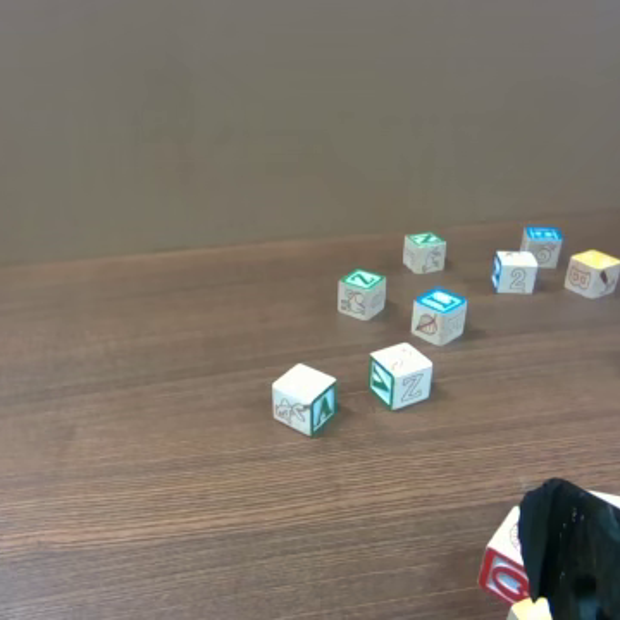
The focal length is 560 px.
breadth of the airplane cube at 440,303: 0.038m
